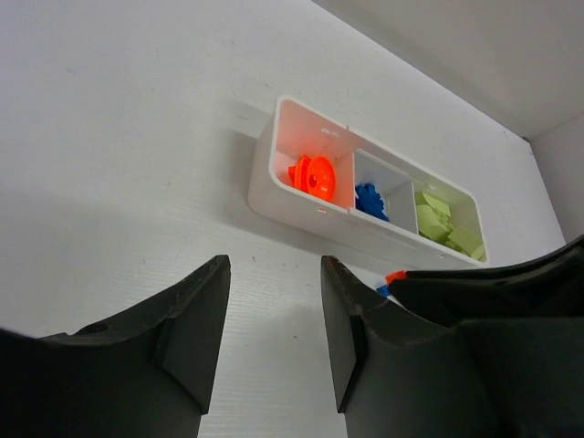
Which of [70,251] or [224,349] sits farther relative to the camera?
[224,349]

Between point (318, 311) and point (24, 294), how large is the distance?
21.6cm

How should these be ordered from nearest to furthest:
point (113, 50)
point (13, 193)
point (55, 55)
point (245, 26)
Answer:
point (13, 193) → point (55, 55) → point (113, 50) → point (245, 26)

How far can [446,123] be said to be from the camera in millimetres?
611

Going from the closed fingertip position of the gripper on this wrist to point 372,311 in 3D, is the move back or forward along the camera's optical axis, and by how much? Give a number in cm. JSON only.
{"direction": "back", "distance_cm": 6.3}

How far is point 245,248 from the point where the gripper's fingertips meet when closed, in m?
0.157

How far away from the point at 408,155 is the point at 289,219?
260mm

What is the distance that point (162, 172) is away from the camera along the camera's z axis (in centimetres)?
28.9

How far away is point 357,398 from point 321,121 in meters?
0.289

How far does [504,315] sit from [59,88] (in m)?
0.344

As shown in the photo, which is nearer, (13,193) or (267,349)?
(13,193)

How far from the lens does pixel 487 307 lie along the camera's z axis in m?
0.210

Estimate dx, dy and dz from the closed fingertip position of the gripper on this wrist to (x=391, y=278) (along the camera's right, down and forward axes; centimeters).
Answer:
(7.6, 2.3, 10.9)

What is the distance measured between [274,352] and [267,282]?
0.057 m

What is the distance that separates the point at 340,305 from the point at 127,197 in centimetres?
22.1

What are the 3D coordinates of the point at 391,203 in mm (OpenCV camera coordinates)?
(114, -25, 419)

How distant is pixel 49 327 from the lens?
8.30 inches

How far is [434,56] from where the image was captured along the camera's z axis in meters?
0.646

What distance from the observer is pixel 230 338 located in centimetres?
26.7

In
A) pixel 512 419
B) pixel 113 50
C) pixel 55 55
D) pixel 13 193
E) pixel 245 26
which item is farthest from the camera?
pixel 245 26

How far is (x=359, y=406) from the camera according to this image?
0.078 m

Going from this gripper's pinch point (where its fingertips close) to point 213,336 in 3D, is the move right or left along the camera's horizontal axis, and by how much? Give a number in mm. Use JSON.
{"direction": "left", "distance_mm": 21}

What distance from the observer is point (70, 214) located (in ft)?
0.788

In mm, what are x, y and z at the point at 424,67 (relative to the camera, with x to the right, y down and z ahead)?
(247, -295, 670)

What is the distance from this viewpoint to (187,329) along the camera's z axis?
0.290ft

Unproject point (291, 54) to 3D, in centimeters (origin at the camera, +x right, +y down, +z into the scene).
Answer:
(-0.3, -21.2, 44.4)
